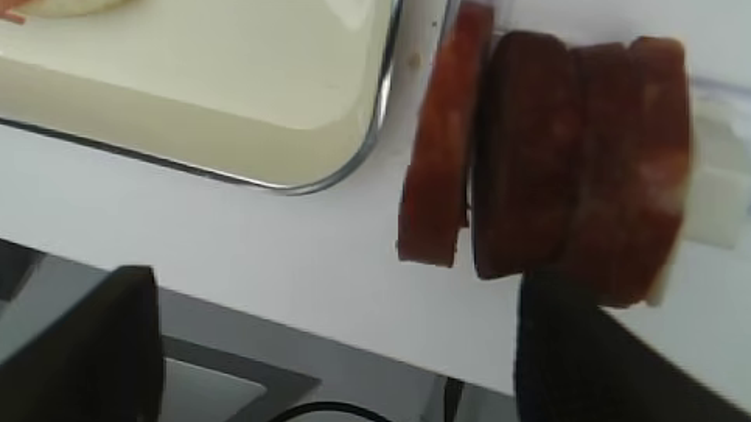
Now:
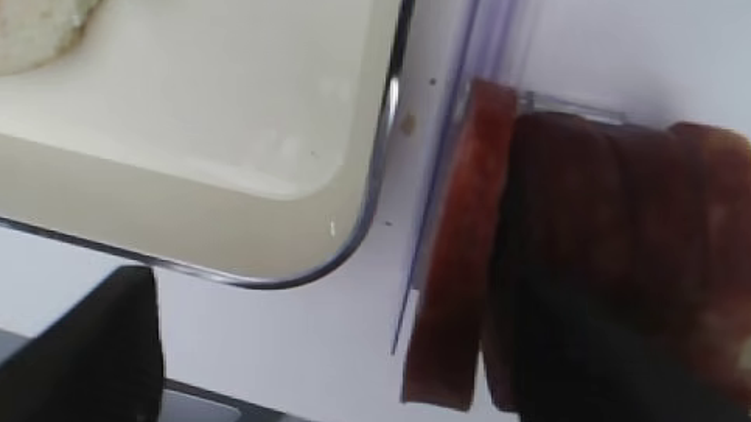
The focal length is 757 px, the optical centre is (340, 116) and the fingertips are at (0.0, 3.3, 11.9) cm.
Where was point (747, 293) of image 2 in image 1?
[672, 148]
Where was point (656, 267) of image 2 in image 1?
[601, 132]
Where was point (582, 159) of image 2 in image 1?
[547, 55]
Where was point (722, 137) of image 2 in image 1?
[660, 40]
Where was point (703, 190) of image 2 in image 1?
[641, 75]
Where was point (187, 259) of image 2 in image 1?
[223, 169]
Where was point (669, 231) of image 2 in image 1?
[612, 105]
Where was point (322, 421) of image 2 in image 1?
[336, 336]
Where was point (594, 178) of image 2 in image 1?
[552, 68]
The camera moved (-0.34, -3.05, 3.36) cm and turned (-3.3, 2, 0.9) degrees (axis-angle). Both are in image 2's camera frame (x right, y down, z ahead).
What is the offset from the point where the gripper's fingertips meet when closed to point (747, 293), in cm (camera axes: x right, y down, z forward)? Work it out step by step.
Match in image 1: (672, 148)
Lens distortion: small
Without the rotation = (672, 148) rotated by (3.3, -2, -0.9) degrees = (641, 99)
Disparity in y = 99 - 293 = -194 px
Pixels from centre = 99 - 116 = -17 px
Depth = (focal length × move down - pixels from centre × move ahead) / disparity = (757 × (-3.05) - (-17) × 3.36) / (-194) = (-2308.85 - (-57.12)) / (-194) = -2251.73 / (-194) = 11.6 cm
Right of the camera = (x - centre x) × depth / focal length = (747 - 340) × 11.6 / 757 = 6.2 cm
Down from the camera = (y - centre y) × depth / focal length = (293 - 116) × 11.6 / 757 = 2.7 cm
Offset = (right, down, depth) - fingertips = (6.2, 2.7, 11.6) - (0.0, 3.3, 11.9) = (6.2, -0.6, -0.3) cm
Between the fingers? no
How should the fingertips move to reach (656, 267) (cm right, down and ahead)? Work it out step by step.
Match in image 1: (601, 132)
Lens distortion: small
Without the rotation = (601, 132) rotated by (3.3, -2, -0.9) degrees = (572, 85)
Disparity in y = 85 - 267 = -182 px
Pixels from centre = 85 - 116 = -31 px
Depth = (focal length × move down - pixels from centre × move ahead) / disparity = (757 × (-3.05) - (-31) × 3.36) / (-182) = (-2308.85 - (-104.16)) / (-182) = -2204.69 / (-182) = 12.1 cm
Right of the camera = (x - centre x) × depth / focal length = (656 - 340) × 12.1 / 757 = 5.1 cm
Down from the camera = (y - centre y) × depth / focal length = (267 - 116) × 12.1 / 757 = 2.4 cm
Offset = (right, down, depth) - fingertips = (5.1, 2.4, 12.1) - (0.0, 3.3, 11.9) = (5.1, -0.9, 0.2) cm
Between the fingers? no
